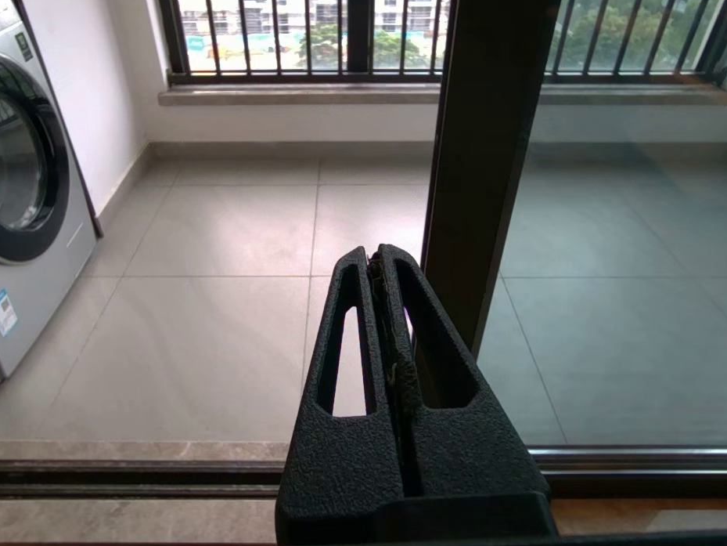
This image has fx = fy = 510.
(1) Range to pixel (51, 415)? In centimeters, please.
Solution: 113.4 centimeters
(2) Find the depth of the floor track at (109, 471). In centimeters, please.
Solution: 97.4 centimeters
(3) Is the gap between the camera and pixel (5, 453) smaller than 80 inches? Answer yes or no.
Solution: yes
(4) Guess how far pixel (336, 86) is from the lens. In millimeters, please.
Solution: 2191 millimeters
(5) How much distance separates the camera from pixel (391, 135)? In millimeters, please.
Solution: 2187 millimeters
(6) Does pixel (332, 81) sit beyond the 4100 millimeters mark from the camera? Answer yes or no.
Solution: no
